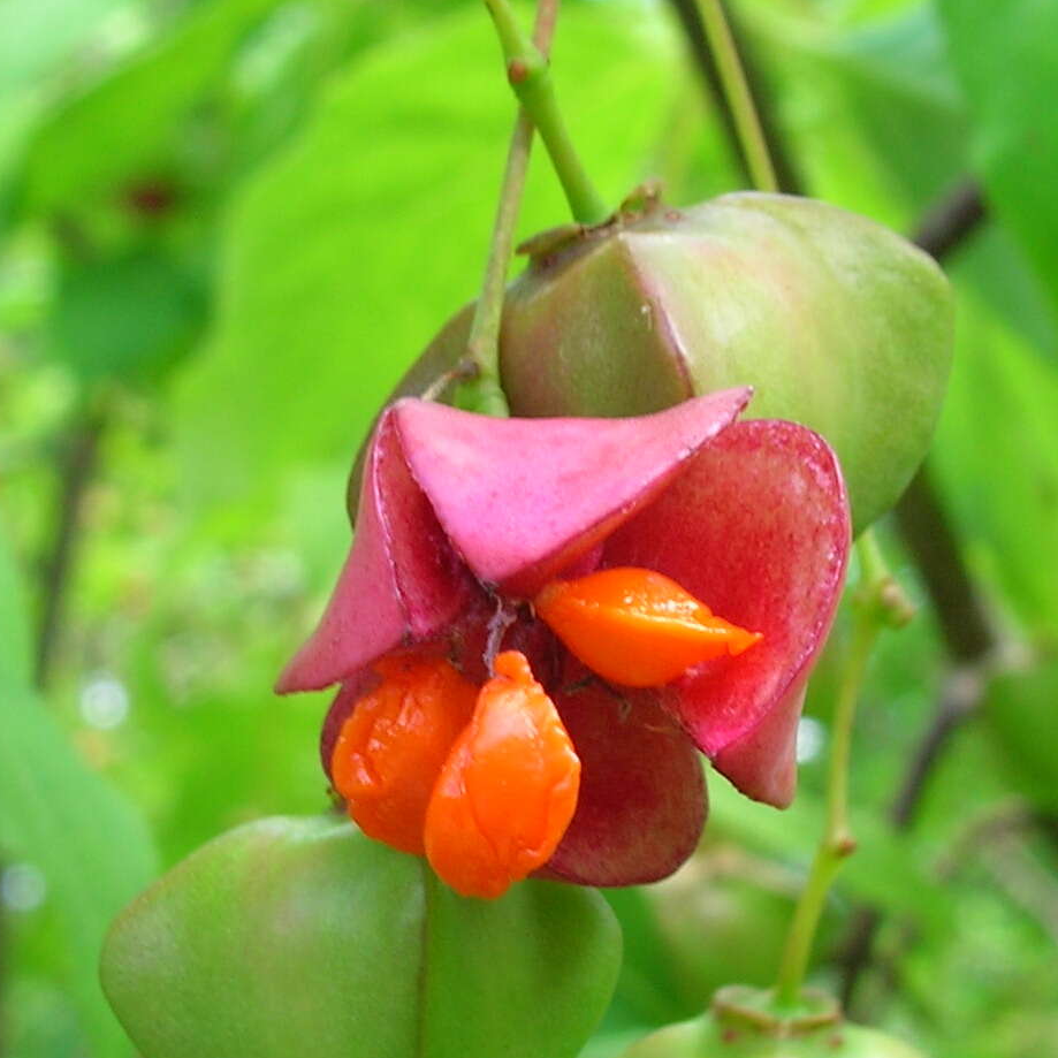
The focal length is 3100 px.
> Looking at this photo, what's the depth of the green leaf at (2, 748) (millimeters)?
Approx. 108 millimetres
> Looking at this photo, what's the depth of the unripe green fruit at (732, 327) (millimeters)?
Approx. 80 millimetres
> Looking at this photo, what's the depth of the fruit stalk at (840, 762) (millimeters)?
Approx. 98 millimetres
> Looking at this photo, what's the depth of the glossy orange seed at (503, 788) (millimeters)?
Approx. 73 millimetres
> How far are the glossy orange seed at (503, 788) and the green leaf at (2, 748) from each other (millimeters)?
Approx. 39 millimetres
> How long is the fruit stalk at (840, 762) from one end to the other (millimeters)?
Approx. 15 millimetres
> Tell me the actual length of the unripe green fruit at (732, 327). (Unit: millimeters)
Approx. 13 millimetres
